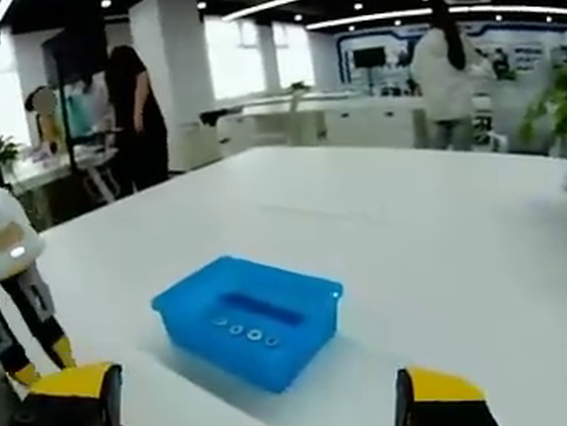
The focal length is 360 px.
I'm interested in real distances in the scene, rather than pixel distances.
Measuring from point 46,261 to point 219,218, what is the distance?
1.222 feet

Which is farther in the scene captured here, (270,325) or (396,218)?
(396,218)

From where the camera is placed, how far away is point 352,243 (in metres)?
0.545

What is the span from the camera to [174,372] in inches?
12.44

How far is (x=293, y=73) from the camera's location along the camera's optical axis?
17.055ft

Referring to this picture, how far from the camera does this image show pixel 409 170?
0.875 metres

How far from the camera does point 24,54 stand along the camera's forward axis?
3190 millimetres

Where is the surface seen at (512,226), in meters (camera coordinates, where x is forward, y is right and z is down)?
(0.513, 0.389, 0.026)

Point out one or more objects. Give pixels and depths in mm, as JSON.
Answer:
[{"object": "container", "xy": [248, 319], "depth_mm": 388}]

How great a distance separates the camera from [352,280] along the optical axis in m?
0.447

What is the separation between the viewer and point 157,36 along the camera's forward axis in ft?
11.992

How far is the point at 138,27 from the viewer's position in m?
3.783

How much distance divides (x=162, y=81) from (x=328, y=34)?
2.804m

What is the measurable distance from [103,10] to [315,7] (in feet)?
10.472

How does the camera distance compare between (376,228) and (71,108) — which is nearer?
(376,228)

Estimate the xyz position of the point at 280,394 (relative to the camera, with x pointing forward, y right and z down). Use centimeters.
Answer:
(28.4, -0.1, 16.0)

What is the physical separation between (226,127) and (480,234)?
10.819 feet

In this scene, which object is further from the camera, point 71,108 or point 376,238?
point 71,108
